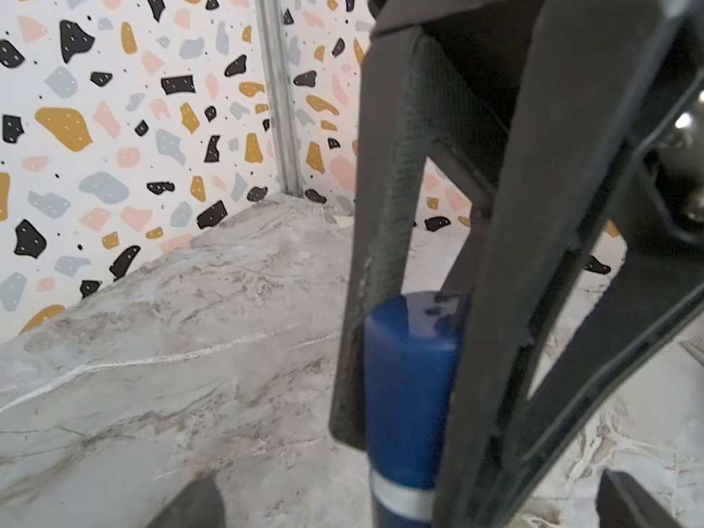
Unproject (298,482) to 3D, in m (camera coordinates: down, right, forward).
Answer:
(0.160, -0.039, 0.402)

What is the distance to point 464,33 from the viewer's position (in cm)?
9.1

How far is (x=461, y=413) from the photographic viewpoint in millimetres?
77

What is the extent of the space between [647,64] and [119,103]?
691 millimetres

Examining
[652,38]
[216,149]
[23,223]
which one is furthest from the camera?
[216,149]

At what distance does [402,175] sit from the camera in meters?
0.09

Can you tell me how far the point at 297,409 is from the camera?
46.4 centimetres

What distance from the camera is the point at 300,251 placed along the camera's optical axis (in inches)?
27.43

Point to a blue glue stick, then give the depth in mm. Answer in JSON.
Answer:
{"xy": [409, 374], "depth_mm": 81}

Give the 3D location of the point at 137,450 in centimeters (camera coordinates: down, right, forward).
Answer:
(14.5, -17.7, 44.7)

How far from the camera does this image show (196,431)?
455 mm

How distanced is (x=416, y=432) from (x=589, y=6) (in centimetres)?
6.8

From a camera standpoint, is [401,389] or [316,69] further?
[316,69]

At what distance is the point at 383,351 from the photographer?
0.08 m

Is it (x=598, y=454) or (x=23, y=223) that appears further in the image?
(x=23, y=223)

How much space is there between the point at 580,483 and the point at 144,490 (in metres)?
0.34

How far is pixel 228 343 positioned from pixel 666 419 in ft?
1.43

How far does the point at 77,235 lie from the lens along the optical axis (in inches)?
25.42
